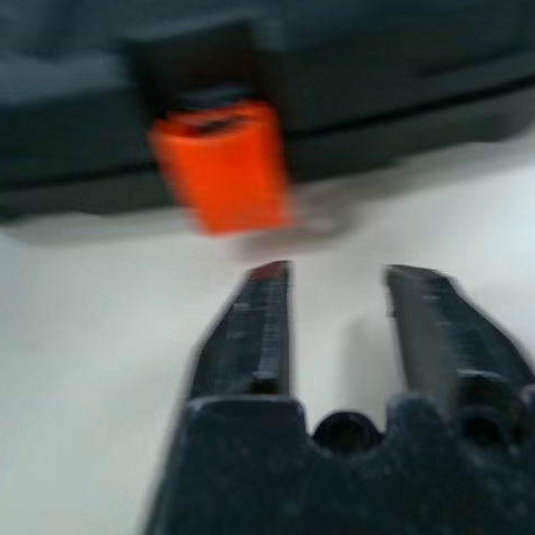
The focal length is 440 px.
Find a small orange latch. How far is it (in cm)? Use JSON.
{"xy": [221, 161], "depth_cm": 10.7}
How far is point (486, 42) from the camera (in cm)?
10.6
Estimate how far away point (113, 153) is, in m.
0.120
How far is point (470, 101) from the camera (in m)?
0.120
